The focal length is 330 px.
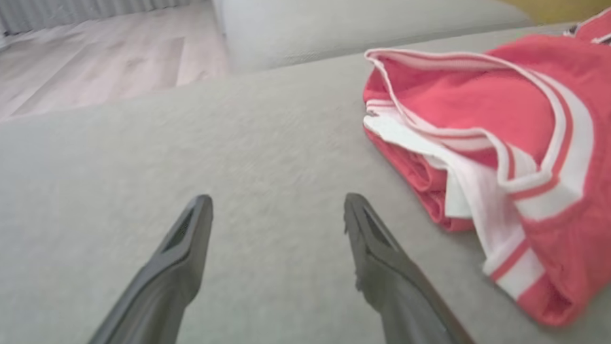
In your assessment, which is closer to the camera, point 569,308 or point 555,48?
point 569,308

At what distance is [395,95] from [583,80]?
0.10 meters

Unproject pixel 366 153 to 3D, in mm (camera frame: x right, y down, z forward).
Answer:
(39, -12, 217)

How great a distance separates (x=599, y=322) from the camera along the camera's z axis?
134 mm

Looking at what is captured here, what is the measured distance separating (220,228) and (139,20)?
10.475 feet

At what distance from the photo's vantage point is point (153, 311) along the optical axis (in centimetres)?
6.3

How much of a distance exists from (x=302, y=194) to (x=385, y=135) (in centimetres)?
6.1

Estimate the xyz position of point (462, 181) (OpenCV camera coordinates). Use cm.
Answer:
(7.1, 0.5, 15.8)

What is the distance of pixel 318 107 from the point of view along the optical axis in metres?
0.27

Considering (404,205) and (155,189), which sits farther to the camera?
(155,189)

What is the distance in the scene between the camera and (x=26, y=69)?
1844 millimetres

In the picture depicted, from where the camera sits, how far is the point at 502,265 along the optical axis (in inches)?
5.60

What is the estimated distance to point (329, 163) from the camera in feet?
0.69

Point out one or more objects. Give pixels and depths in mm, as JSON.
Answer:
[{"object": "garment", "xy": [603, 143], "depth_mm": 159}, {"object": "wood floor", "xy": [113, 61], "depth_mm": 1781}]

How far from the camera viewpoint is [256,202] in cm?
18.8

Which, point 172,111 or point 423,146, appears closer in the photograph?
point 423,146

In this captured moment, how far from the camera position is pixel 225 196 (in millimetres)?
194

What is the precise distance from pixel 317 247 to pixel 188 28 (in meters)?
2.48
